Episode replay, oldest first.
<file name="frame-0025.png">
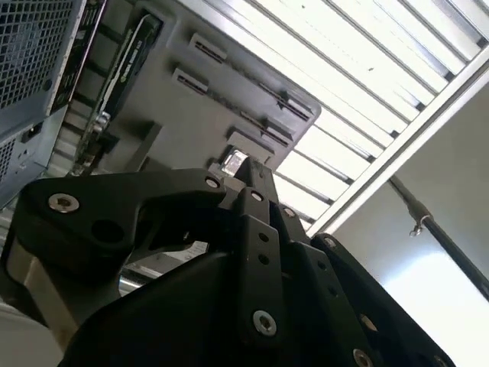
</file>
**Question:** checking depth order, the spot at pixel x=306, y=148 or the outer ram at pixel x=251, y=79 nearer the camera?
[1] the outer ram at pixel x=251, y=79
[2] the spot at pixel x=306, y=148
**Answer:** [1] the outer ram at pixel x=251, y=79

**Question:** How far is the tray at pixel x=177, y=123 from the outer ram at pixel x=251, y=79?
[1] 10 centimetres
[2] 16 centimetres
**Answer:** [1] 10 centimetres

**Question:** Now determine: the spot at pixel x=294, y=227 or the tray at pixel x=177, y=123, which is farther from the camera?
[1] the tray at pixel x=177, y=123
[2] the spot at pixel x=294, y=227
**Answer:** [1] the tray at pixel x=177, y=123

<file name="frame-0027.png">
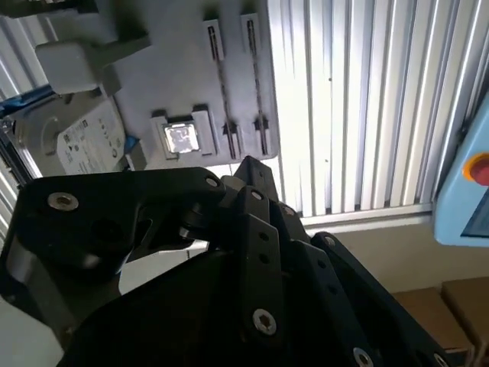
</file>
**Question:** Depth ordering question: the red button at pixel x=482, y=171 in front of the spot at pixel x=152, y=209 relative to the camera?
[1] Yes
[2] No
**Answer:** [2] No

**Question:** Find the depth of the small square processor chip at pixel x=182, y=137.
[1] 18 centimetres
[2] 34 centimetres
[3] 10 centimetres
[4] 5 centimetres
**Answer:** [2] 34 centimetres

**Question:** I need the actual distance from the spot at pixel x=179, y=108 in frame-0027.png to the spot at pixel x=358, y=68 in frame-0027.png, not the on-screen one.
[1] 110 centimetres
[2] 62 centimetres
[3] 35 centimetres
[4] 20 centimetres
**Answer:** [4] 20 centimetres

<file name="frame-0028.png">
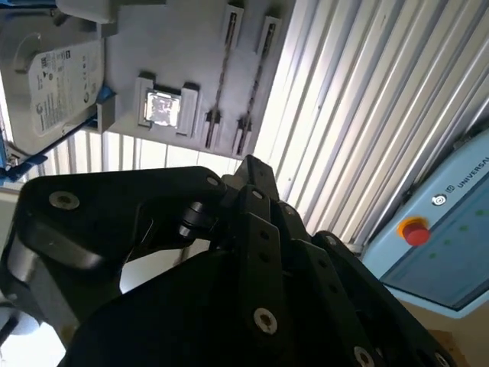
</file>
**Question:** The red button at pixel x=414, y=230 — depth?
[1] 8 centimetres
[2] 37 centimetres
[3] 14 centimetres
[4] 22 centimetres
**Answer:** [2] 37 centimetres

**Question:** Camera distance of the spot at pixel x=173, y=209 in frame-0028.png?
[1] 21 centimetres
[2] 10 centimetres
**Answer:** [2] 10 centimetres

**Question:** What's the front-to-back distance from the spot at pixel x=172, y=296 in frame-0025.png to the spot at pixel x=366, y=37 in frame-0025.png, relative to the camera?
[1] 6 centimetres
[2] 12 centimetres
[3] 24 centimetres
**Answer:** [3] 24 centimetres

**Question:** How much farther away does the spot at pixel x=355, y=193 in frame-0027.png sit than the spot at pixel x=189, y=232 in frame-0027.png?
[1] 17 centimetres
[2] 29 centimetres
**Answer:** [2] 29 centimetres

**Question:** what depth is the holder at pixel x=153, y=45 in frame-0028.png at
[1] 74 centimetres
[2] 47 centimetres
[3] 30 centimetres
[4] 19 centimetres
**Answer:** [3] 30 centimetres

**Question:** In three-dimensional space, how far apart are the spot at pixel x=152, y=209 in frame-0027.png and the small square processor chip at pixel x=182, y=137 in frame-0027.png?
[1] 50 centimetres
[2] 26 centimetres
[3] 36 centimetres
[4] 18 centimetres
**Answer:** [2] 26 centimetres

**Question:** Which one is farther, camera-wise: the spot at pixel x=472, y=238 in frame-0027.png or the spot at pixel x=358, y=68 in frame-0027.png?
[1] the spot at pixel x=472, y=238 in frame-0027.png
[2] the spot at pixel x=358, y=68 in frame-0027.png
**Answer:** [1] the spot at pixel x=472, y=238 in frame-0027.png

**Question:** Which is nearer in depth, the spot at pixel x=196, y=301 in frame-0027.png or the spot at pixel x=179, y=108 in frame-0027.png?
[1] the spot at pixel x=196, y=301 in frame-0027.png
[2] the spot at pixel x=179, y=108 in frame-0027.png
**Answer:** [1] the spot at pixel x=196, y=301 in frame-0027.png

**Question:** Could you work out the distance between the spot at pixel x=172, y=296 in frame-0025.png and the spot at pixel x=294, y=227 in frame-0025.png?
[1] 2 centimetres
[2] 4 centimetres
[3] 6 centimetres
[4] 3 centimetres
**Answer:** [3] 6 centimetres

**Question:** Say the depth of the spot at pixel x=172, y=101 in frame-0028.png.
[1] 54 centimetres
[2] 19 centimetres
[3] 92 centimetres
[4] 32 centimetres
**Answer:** [4] 32 centimetres

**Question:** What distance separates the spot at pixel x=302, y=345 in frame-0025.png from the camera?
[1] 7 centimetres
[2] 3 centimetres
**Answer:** [1] 7 centimetres

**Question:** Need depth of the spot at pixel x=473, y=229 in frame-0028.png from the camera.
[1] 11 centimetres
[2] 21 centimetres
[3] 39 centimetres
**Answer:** [3] 39 centimetres

